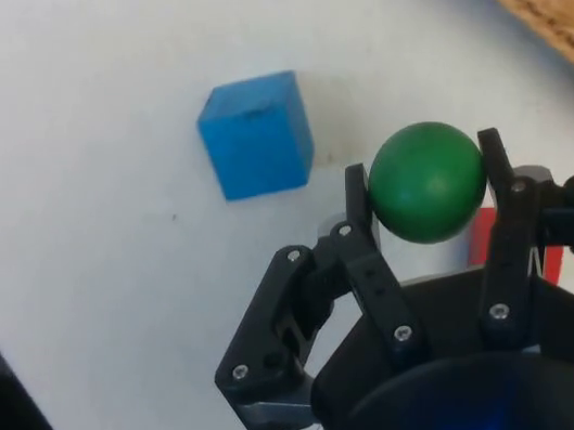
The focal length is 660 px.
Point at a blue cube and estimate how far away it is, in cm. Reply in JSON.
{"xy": [252, 124], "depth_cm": 34.8}
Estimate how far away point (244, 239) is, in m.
0.451
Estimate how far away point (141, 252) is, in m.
0.461
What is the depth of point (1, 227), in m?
0.453
